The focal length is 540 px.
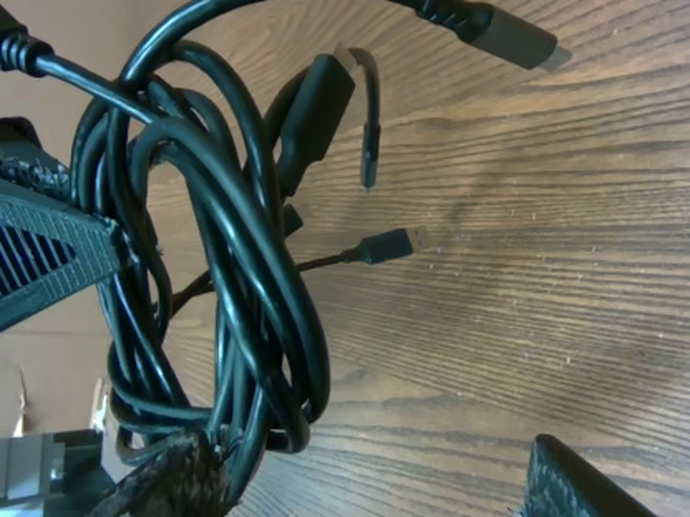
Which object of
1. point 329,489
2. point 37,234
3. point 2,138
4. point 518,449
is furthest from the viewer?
point 329,489

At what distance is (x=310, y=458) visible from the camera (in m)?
0.394

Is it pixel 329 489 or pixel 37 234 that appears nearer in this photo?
pixel 37 234

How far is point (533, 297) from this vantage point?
0.251m

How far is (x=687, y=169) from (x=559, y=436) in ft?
0.411

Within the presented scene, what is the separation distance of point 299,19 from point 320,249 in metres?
0.203

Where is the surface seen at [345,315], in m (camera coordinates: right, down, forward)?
(0.001, 0.040, 0.372)

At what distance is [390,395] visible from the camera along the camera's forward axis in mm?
328

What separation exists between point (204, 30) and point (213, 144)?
587mm

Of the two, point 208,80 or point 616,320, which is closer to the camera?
point 616,320

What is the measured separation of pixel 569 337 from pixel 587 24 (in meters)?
0.143

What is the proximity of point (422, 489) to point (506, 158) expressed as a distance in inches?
7.44

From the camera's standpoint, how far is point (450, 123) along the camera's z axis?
304 mm

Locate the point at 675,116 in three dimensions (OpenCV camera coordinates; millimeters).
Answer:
(131, -56, 204)

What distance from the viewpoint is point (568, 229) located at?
239 mm

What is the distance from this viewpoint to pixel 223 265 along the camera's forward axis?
0.432 feet

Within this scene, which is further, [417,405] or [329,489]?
[329,489]

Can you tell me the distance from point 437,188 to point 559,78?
0.293 feet

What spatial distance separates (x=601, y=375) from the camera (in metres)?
0.221

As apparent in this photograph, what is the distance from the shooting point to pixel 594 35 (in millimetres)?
235

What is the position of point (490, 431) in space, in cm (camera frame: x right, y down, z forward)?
(7.4, 8.8, 26.6)

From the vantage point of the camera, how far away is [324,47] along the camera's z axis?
1.379 ft

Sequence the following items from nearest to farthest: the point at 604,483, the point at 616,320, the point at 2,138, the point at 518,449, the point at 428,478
the point at 604,483, the point at 2,138, the point at 616,320, the point at 518,449, the point at 428,478
